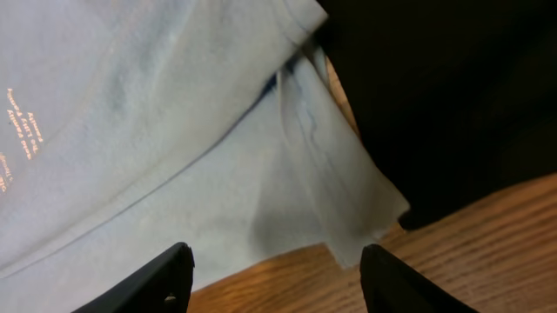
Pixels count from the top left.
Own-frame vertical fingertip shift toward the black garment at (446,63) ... Up
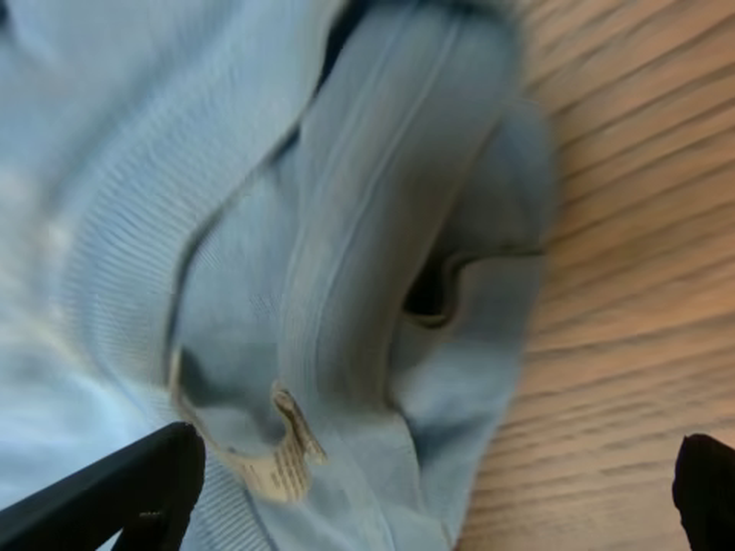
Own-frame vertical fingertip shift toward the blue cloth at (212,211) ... Up
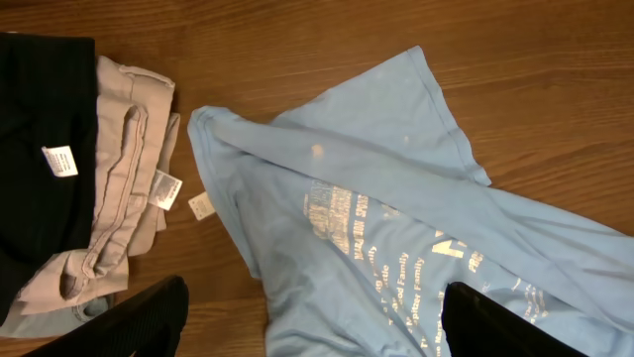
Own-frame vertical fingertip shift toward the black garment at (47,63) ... Up
